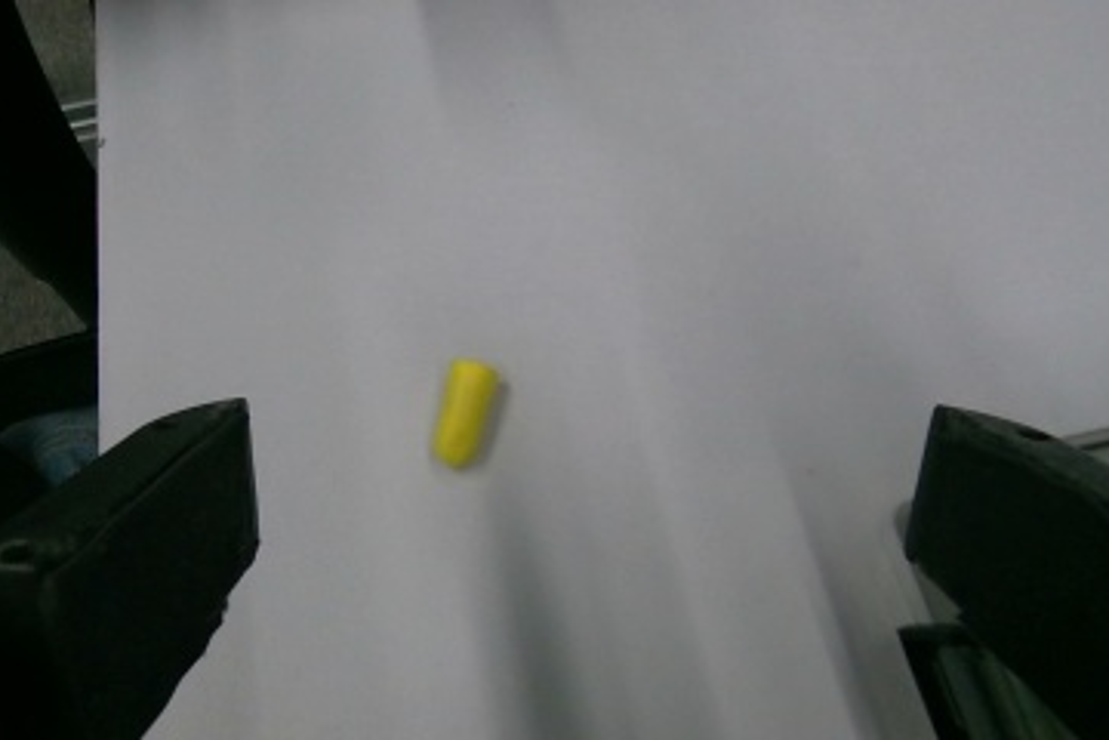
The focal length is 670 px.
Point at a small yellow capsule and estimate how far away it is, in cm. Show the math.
Pixel: (472, 377)
Endpoints: (452, 463), (477, 361)
Size in pixels = sqrt((477 - 452)**2 + (463 - 361)**2) = 105 px
True size ~ 2.5 cm
Depth = focal length * true size / size in pixels = 670 * 2.5 / 105 = 16.0 cm
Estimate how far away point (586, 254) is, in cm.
18.4
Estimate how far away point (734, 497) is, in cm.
15.9
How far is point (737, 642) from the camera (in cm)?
14.8
